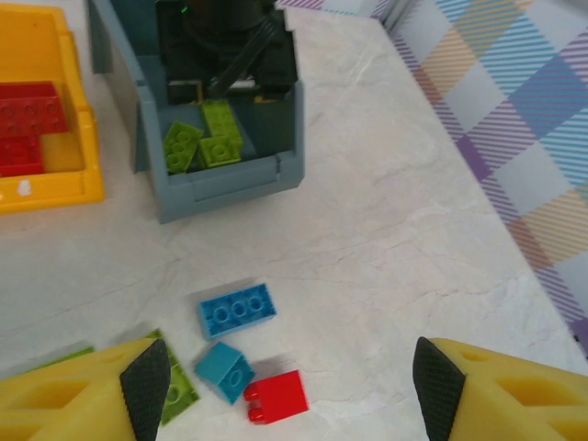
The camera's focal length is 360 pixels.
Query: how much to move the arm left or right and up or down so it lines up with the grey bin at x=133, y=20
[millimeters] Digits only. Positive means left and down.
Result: [171, -99]
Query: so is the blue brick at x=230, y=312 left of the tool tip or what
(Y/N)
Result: Y
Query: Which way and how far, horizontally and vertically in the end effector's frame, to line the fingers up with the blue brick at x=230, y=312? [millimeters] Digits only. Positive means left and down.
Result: [51, 136]
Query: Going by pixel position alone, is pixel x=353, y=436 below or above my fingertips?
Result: below
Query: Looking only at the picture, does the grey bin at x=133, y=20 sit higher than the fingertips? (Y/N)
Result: Y
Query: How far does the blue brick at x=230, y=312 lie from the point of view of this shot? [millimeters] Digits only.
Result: 313
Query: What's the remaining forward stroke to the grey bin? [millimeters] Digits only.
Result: 384
